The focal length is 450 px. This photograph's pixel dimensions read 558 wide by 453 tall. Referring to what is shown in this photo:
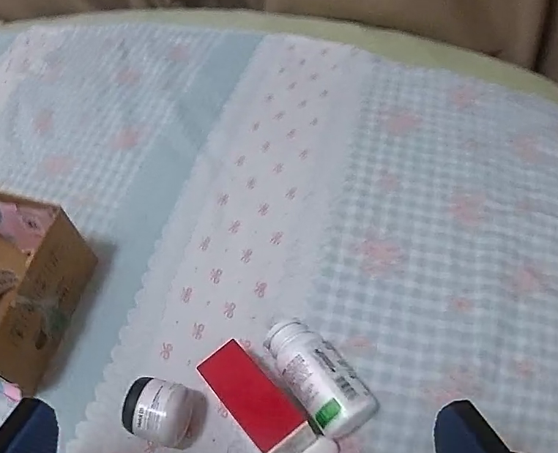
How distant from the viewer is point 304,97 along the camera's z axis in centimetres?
59.0

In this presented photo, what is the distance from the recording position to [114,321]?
416 millimetres

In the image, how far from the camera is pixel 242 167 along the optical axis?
524 millimetres

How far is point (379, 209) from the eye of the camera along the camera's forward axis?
0.479m

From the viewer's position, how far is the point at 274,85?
0.610 metres

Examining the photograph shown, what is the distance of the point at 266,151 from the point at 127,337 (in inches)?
10.65

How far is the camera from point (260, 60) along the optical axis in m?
0.647

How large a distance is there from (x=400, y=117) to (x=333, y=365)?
1.164ft

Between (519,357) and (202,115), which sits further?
(202,115)

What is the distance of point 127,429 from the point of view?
326 mm

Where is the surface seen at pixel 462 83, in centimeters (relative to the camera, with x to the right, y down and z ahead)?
(27.1, -21.5, 59.7)

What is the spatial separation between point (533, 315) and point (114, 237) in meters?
0.456

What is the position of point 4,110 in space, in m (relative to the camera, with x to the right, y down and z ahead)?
(-0.462, -0.213, 0.645)

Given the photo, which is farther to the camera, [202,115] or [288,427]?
[202,115]

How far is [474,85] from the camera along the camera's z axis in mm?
594

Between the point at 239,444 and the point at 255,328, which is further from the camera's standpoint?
the point at 255,328

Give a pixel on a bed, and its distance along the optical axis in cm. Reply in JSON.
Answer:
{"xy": [425, 231], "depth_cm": 45.9}

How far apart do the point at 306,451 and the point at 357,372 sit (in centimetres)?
8.7
